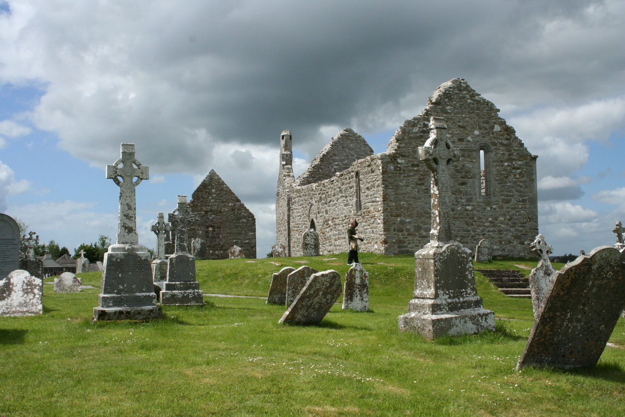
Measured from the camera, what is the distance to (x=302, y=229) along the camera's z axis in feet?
90.7

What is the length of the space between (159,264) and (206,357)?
36.3 feet

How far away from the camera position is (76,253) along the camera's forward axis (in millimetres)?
57344

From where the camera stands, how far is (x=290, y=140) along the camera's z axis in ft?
109

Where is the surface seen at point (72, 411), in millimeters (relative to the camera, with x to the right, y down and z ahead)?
(-1933, 1632, 3854)

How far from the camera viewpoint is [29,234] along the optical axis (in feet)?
55.5

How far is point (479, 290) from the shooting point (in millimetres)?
14969

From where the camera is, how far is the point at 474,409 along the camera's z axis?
158 inches

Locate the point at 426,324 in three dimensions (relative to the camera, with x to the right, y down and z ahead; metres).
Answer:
(1.60, 1.62, 6.70)

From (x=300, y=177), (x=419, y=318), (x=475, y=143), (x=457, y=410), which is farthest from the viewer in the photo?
(x=300, y=177)

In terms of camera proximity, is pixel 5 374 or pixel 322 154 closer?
pixel 5 374

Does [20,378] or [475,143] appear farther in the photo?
[475,143]

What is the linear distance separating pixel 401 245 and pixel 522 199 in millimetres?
6511

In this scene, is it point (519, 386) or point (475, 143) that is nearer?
point (519, 386)

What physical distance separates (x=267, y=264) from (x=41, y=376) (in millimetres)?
14258

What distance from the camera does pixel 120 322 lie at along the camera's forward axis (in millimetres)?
8133

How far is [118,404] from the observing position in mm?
4043

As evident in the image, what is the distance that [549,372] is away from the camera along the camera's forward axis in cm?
470

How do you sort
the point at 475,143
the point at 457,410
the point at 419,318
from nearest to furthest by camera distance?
the point at 457,410
the point at 419,318
the point at 475,143

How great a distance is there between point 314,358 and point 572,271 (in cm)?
293

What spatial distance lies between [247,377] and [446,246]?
3.74 m

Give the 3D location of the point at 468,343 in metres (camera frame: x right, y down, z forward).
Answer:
(2.11, 1.82, 6.46)

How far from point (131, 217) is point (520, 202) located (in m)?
18.3
